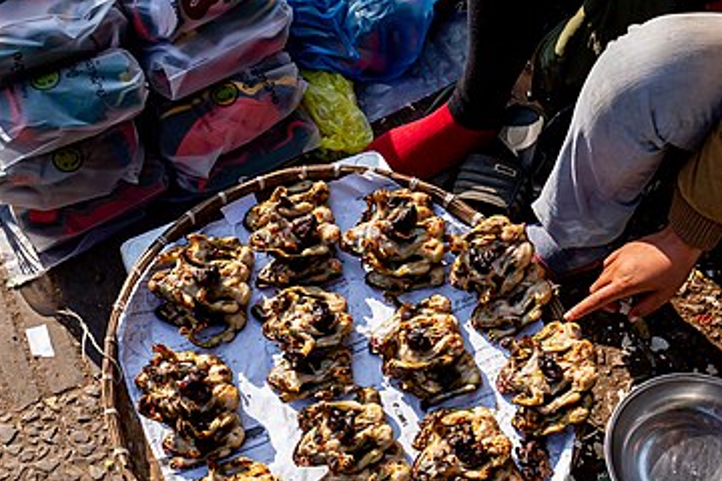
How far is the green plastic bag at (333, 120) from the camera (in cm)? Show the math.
Edge pixels: (313, 70), (349, 156)
True size ≈ 27.9 cm
Size in pixels = √((349 − 313)² + (156 − 70)²) = 93 px
Focal length ≈ 1050 px
Depth = focal length × true size ÷ size in pixels = 1050 × 27.9 ÷ 93 = 315.0 cm
